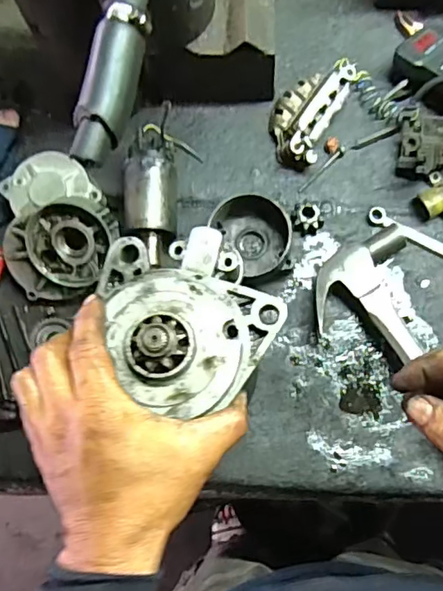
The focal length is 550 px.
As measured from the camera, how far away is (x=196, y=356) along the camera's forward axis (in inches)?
13.95

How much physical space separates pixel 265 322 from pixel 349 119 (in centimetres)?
32.9

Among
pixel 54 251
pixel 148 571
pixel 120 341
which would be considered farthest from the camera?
pixel 54 251

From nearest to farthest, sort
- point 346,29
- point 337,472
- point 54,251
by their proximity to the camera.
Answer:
1. point 337,472
2. point 54,251
3. point 346,29

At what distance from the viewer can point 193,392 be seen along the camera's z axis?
0.349m

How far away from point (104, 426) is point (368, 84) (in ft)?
1.553

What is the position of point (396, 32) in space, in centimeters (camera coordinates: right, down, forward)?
(19.7, -28.9, 63.1)

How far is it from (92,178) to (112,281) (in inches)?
9.03

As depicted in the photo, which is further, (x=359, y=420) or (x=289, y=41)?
(x=289, y=41)

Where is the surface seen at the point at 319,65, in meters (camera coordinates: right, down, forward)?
(0.109, -0.247, 0.622)

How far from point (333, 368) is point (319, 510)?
53.7 centimetres

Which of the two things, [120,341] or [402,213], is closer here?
[120,341]

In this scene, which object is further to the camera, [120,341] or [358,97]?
[358,97]

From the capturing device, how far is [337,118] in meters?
0.601

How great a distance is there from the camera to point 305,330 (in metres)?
0.548

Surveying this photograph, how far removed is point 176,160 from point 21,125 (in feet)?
0.526

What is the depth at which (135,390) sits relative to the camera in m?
0.352

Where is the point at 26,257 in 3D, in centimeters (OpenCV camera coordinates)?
(-18.1, -3.2, 54.7)

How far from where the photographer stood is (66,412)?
322 mm

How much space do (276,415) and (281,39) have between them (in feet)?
1.340

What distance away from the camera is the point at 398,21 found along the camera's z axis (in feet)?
2.051

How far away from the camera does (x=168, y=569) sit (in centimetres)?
115.8

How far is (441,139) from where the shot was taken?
1.793 feet
